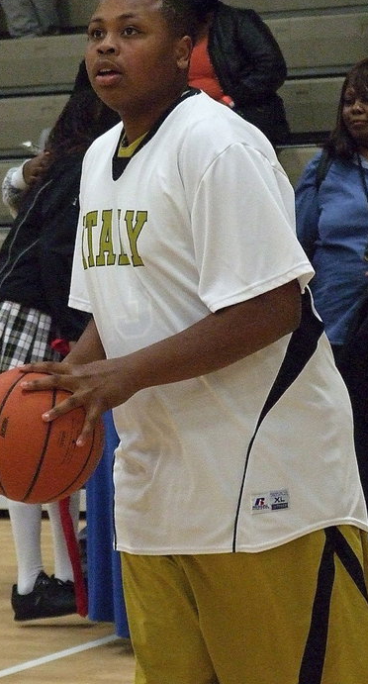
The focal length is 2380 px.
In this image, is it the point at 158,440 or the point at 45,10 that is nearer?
the point at 158,440

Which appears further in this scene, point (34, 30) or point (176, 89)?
point (34, 30)

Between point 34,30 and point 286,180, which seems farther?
point 34,30

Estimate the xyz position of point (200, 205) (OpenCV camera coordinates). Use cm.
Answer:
(2, -21, 359)

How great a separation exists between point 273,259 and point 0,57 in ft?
34.2

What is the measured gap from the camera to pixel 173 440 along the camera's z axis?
3794 millimetres

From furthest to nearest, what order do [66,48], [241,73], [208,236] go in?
[66,48], [241,73], [208,236]

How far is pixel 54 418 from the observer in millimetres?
3595

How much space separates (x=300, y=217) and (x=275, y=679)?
444 centimetres

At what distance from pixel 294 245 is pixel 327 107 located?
28.4 ft

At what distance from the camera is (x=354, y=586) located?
3813mm

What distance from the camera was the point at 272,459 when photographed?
372cm

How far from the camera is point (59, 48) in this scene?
44.6ft

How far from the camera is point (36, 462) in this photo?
377 cm

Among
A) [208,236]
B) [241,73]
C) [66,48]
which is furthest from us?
[66,48]

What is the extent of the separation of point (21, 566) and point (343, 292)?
1.40 m

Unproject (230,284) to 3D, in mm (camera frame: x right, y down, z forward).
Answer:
(69, -86, 3564)

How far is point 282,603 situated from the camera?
3.75 meters

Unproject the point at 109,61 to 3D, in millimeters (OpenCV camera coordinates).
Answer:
(-117, -439, 3731)

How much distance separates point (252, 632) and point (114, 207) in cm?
72

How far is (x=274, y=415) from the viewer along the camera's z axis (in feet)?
12.3

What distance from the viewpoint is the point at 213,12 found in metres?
10.5

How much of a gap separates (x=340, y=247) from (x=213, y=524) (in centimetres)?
425
